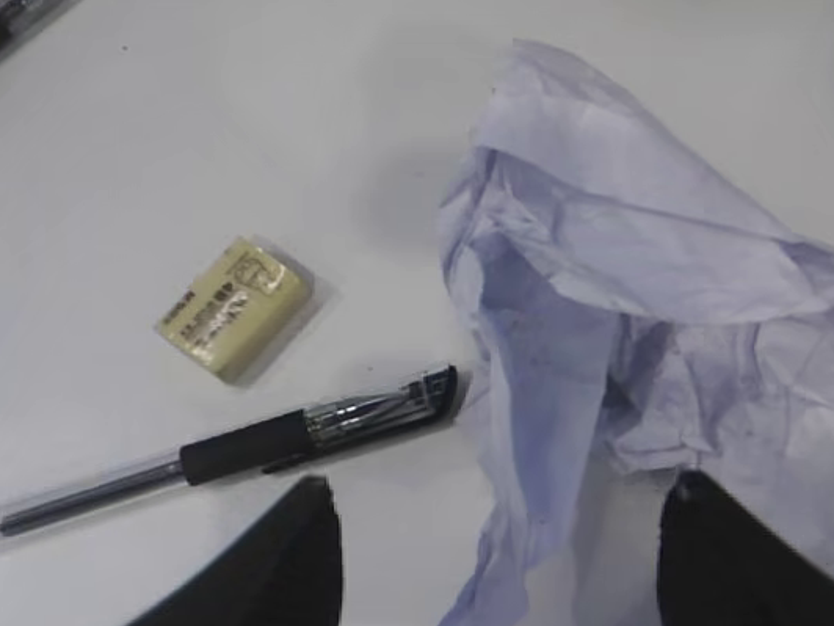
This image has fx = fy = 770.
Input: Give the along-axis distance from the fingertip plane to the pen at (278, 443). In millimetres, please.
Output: around 58 millimetres
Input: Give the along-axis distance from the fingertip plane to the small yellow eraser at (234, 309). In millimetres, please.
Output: around 79 millimetres
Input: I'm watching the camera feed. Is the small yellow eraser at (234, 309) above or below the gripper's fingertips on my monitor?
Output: above
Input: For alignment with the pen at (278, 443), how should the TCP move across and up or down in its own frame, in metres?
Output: 0.051 metres left / 0.026 metres down
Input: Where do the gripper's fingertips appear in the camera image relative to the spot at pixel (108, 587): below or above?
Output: above
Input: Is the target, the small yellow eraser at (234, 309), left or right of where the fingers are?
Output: left
